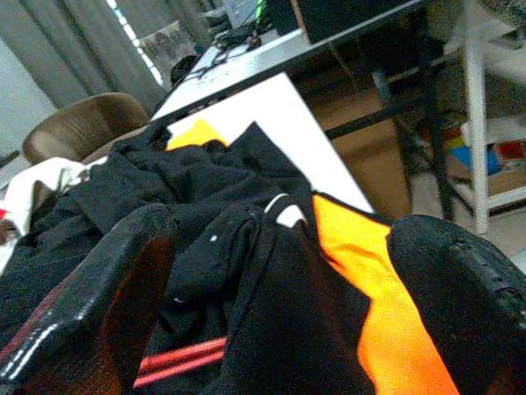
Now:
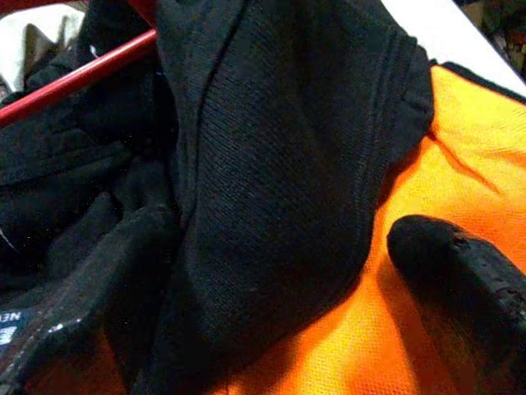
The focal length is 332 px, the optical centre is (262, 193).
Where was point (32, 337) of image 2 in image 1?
on the gripper
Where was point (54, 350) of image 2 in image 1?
on the gripper
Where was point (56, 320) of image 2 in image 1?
on the gripper
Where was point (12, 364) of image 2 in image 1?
on the gripper
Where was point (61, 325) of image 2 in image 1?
on the gripper
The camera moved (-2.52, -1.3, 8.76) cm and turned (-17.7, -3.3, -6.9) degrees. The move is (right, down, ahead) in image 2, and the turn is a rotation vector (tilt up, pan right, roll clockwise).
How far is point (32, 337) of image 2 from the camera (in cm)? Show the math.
Match in image 1: it moves with the camera, so can't triangulate
Depth by eye ≈ 5.3 cm
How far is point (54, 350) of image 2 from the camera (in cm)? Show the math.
Match in image 1: it moves with the camera, so can't triangulate
Depth by eye ≈ 5.2 cm
